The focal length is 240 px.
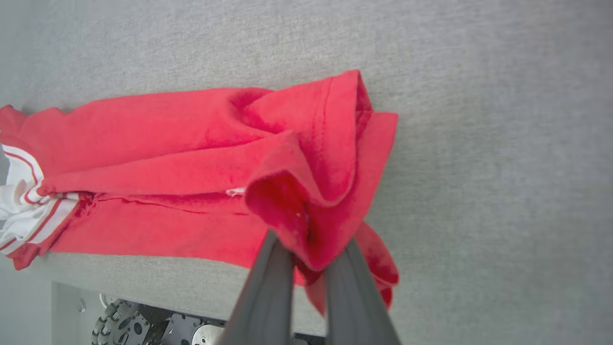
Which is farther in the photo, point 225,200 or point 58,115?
point 58,115

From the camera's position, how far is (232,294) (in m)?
0.188

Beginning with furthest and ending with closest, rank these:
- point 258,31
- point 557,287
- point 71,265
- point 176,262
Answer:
point 71,265, point 176,262, point 258,31, point 557,287

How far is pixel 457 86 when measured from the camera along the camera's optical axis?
0.133 m

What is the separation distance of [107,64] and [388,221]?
0.292 meters

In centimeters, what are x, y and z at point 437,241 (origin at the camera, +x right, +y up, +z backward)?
(7.9, -4.3, -13.9)

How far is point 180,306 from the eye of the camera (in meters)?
0.211

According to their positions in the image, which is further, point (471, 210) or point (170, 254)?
point (170, 254)

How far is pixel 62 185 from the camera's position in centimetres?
21.0

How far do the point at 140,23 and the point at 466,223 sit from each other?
0.310 m

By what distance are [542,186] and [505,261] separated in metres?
0.046

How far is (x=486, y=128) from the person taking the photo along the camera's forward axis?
12.9 centimetres

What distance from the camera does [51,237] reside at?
226mm

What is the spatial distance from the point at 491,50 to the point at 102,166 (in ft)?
0.977

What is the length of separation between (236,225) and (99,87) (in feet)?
0.673

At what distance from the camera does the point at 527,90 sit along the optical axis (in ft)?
0.403

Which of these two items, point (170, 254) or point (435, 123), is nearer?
point (435, 123)

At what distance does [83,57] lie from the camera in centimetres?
23.7

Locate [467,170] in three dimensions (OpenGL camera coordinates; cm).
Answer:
(9.3, 0.0, -13.2)

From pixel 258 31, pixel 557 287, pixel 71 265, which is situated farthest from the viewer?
pixel 71 265

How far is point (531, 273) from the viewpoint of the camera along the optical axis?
124 mm

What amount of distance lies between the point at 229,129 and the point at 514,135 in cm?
16.5

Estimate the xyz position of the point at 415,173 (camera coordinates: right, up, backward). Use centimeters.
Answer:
(6.7, -0.2, -14.0)
